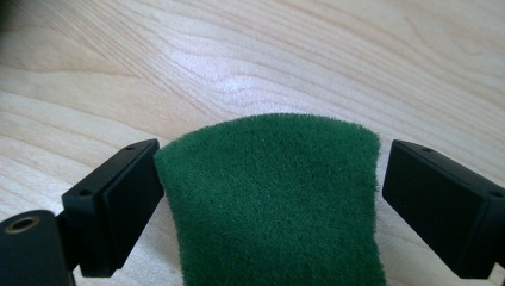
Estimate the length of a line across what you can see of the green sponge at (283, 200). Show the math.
Physical size ≈ 6.4 cm
Endpoints: (169, 200), (373, 200)
Size in pixels = 373 - 169 = 204 px
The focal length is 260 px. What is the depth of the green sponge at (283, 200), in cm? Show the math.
Distance from the camera = focal length × physical size / size in pixels = 260 × 6.4 / 204 = 8.2 cm
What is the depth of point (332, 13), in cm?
13.3
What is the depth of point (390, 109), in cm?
12.2
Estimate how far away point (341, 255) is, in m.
0.075
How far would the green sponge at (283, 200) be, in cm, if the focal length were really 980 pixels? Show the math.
Distance from the camera = focal length × physical size / size in pixels = 980 × 6.4 / 204 = 30.7 cm
